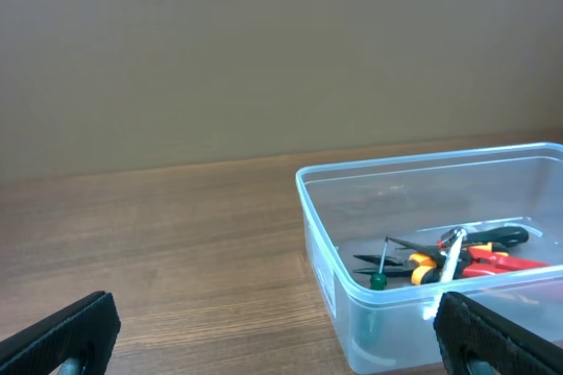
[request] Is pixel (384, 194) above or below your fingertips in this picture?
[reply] above
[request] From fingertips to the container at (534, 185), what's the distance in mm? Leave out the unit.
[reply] 430
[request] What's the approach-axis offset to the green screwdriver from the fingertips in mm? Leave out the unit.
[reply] 175
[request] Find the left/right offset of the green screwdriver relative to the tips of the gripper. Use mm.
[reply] right 93
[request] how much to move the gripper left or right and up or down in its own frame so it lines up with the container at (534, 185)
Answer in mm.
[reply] right 303 / down 100
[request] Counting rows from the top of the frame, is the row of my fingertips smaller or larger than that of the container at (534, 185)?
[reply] larger
